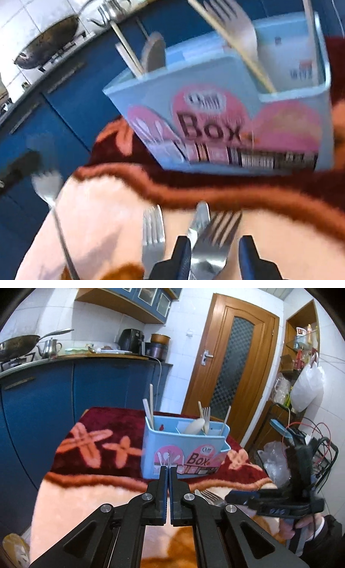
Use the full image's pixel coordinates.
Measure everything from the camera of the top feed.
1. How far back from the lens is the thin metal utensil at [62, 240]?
around 258 millimetres
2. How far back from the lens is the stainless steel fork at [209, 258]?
around 138 millimetres
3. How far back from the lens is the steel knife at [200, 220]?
around 171 millimetres
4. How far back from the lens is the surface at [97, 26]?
around 1040 millimetres
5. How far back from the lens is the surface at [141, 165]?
around 295 millimetres
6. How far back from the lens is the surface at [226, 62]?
around 131 millimetres
